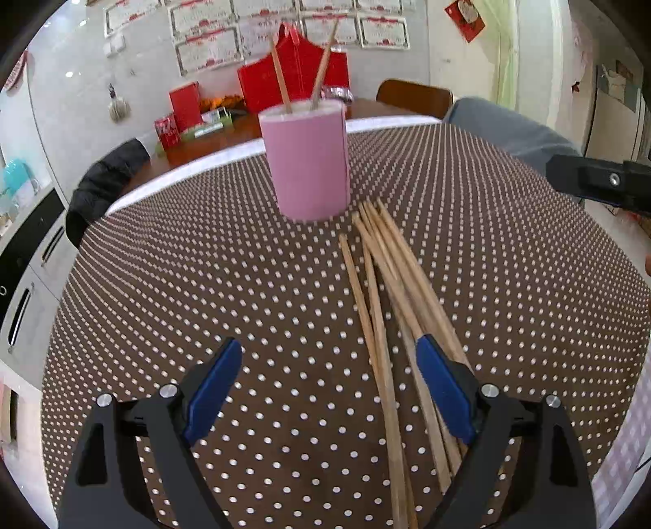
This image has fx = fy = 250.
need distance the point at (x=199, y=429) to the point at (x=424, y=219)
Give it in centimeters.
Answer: 24.6
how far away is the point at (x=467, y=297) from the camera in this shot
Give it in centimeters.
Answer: 17.1
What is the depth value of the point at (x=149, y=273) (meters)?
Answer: 0.219
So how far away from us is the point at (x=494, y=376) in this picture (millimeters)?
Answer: 127
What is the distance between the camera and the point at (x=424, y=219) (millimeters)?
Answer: 236
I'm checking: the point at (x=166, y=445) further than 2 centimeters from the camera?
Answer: yep
